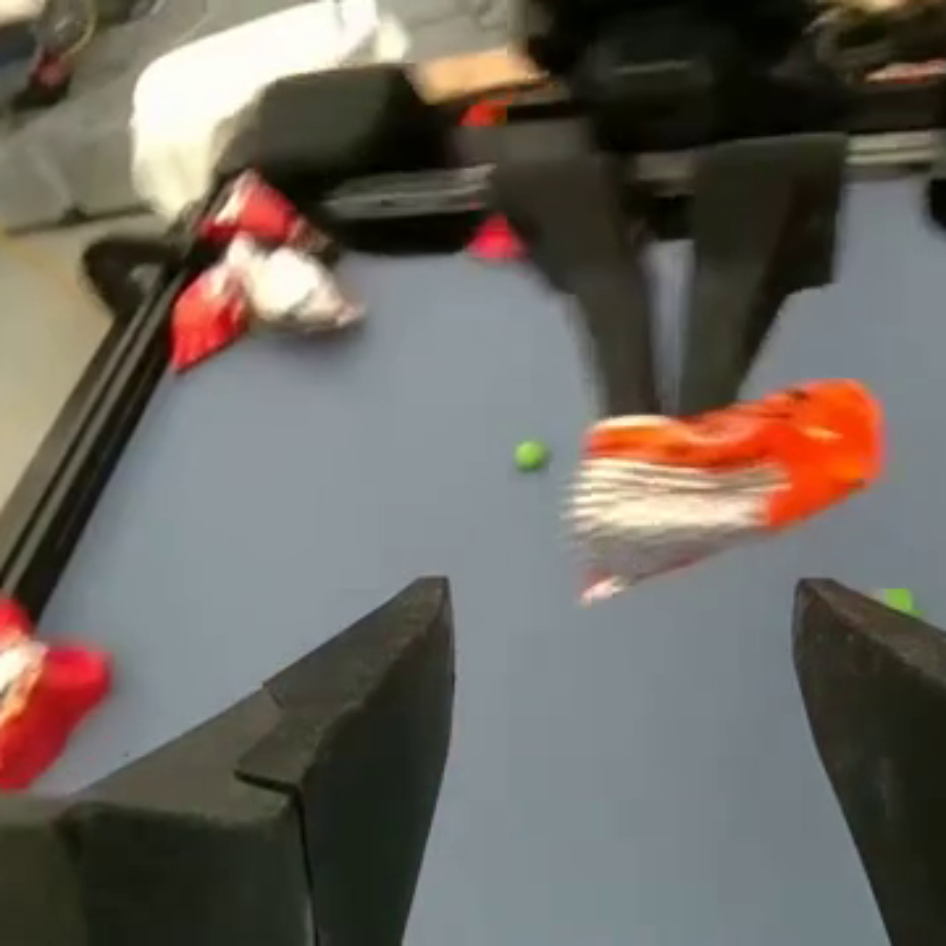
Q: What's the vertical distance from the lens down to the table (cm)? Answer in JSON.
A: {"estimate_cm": 26.5}
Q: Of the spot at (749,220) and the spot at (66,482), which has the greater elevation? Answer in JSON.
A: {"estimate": "spot at (749,220)"}
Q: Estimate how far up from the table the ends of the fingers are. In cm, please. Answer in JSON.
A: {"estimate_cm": 17.0}
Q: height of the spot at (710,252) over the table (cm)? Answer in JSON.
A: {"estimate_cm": 16.3}
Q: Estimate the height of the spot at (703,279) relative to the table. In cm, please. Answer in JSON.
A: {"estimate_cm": 16.0}
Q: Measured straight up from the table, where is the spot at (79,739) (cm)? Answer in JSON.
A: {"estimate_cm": 0.0}
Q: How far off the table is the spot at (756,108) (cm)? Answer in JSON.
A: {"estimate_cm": 17.7}
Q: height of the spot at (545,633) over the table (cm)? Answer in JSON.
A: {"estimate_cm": 0.0}
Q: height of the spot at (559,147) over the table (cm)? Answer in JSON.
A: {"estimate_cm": 18.0}
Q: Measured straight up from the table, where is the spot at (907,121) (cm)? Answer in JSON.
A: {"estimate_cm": 17.1}
